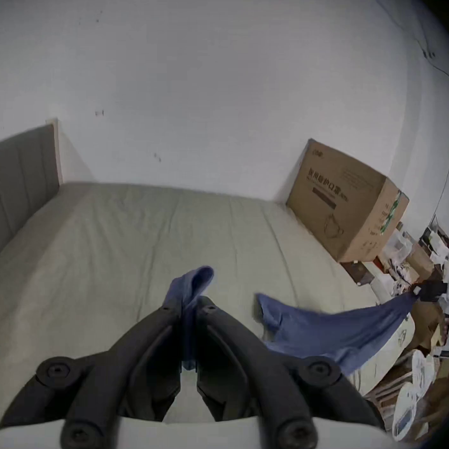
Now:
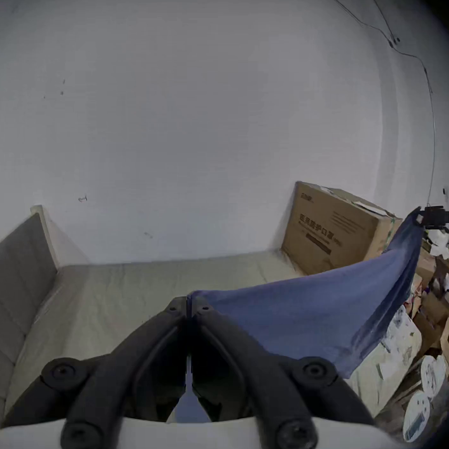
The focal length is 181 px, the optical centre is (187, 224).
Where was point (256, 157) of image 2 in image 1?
[273, 103]
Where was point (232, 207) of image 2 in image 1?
[243, 145]
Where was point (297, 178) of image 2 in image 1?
[310, 137]
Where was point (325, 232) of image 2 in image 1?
[332, 186]
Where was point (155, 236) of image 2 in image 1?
[164, 159]
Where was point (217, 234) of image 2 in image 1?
[225, 169]
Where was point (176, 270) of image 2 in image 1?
[179, 195]
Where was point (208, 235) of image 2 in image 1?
[217, 168]
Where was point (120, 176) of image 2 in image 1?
[140, 95]
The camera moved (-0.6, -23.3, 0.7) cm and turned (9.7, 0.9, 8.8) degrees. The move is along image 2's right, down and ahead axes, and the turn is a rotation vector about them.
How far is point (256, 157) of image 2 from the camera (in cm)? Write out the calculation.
Same point in image 1: (273, 103)
Lens distortion: too large to triangulate
Estimated depth ~ 90.0 cm
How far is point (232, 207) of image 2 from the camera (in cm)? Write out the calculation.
Same point in image 1: (243, 145)
Lens distortion: too large to triangulate
Estimated depth ~ 99.9 cm
